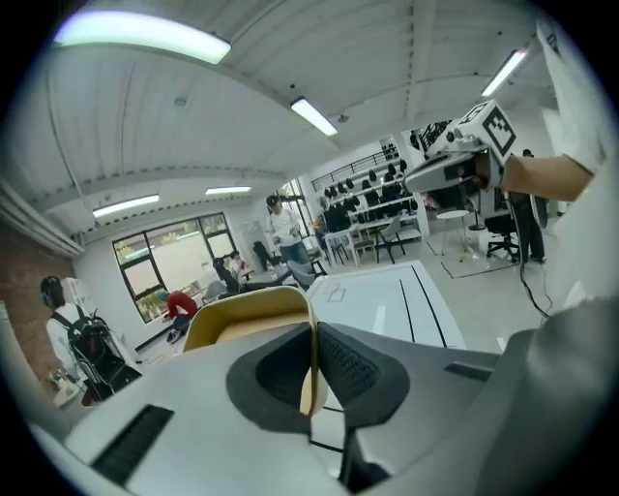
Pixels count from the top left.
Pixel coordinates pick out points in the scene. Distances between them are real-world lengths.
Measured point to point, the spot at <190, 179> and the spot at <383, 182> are 399.0 centimetres apart.
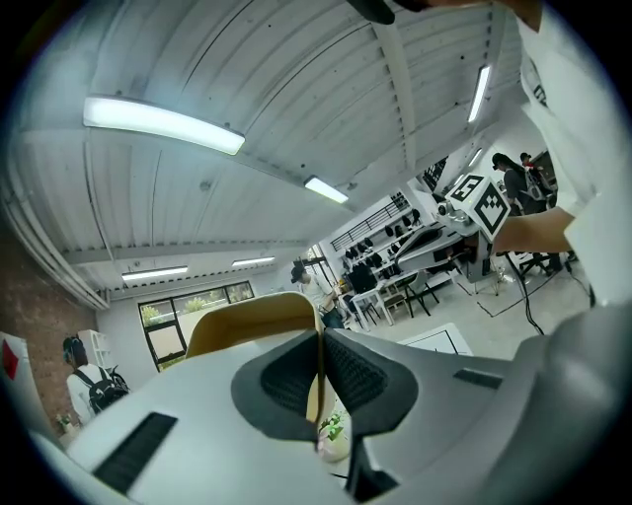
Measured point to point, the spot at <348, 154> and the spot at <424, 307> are 279.6 centimetres apart.
